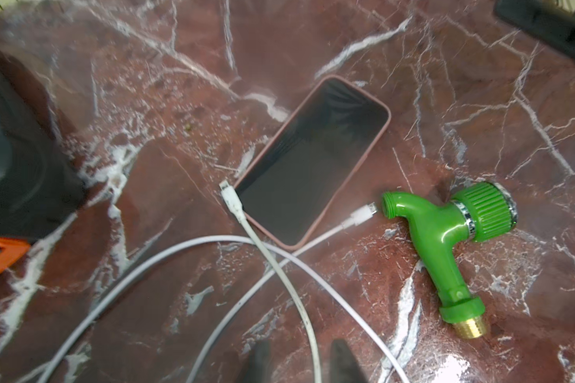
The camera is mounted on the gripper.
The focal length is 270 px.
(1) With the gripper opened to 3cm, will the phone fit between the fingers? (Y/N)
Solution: N.
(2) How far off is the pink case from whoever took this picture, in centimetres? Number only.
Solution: 20.6
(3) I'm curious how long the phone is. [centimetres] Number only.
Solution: 15.1
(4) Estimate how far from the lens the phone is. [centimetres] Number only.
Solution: 22.4
